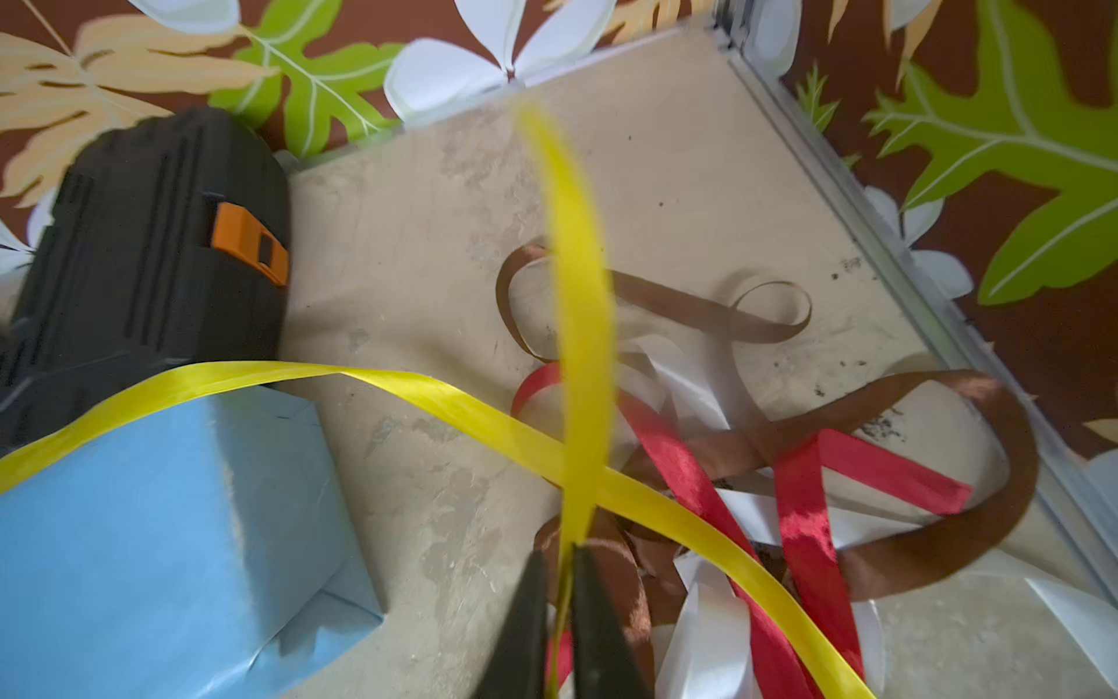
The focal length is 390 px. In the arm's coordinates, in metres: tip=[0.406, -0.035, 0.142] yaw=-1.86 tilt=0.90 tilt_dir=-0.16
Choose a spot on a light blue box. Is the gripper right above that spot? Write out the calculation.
Light blue box: pixel (184, 576)
Spot straight below the gripper: (558, 571)
Error right in the image ≈ -0.164 m
Error up in the image ≈ -0.007 m
Image right, in the arm's axes = (cos(yaw), sin(yaw)) = (cos(-1.86), sin(-1.86)) = (-0.285, -0.958)
Image up, in the arm's axes = (-sin(yaw), cos(yaw)) = (0.958, -0.285)
Move = error right · image right + error up · image up = -0.164 · (-0.285, -0.958) + (-0.007) · (0.958, -0.285) = (0.040, 0.159) m
Goal = tip + move = (0.406, -0.035) + (0.040, 0.159) = (0.446, 0.124) m
Distance to move = √(0.040² + 0.159²) = 0.164 m
Lined up (within 0.02 m)? 0.164 ≥ 0.02, so no
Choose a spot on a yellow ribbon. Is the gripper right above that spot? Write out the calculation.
Yellow ribbon: pixel (149, 399)
Spot straight below the gripper: (558, 571)
Error right in the image ≈ -0.211 m
Error up in the image ≈ 0.064 m
Image right, in the arm's axes = (cos(yaw), sin(yaw)) = (cos(-1.86), sin(-1.86)) = (-0.285, -0.958)
Image up, in the arm's axes = (-sin(yaw), cos(yaw)) = (0.958, -0.285)
Move = error right · image right + error up · image up = -0.211 · (-0.285, -0.958) + 0.064 · (0.958, -0.285) = (0.121, 0.184) m
Goal = tip + move = (0.406, -0.035) + (0.121, 0.184) = (0.527, 0.149) m
Distance to move = √(0.121² + 0.184²) = 0.220 m
Lined up (within 0.02 m)? 0.220 ≥ 0.02, so no
